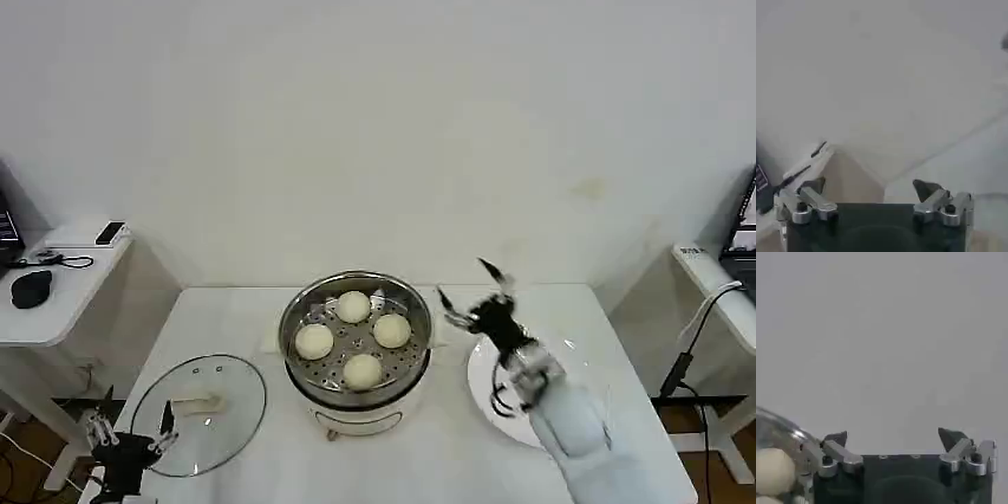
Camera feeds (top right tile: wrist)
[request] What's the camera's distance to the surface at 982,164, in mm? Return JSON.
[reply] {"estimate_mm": 531}
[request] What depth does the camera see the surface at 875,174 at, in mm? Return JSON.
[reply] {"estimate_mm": 744}
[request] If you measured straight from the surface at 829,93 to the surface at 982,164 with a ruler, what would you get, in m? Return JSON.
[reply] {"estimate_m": 0.448}
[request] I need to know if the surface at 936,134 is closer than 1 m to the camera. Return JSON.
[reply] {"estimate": true}
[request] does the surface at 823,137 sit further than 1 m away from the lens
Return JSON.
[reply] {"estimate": false}
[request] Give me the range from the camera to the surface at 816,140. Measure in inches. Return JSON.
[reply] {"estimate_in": 28.4}
